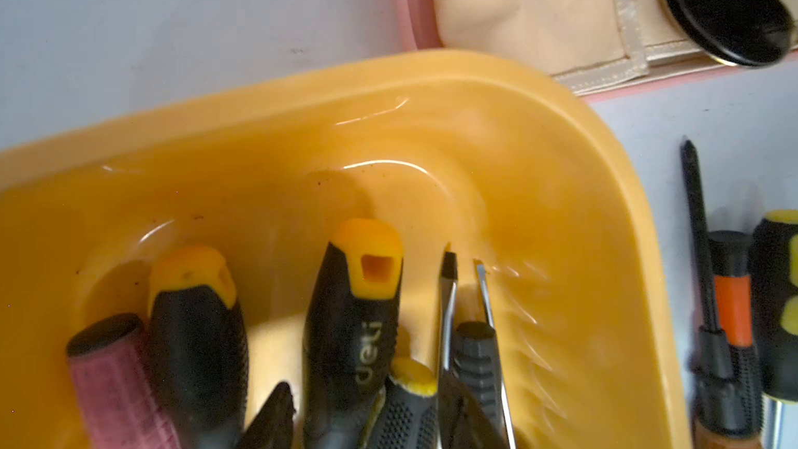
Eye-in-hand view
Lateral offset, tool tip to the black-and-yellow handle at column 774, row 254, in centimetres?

Right 17.5 cm

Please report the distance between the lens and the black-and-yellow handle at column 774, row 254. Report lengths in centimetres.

14.9 cm

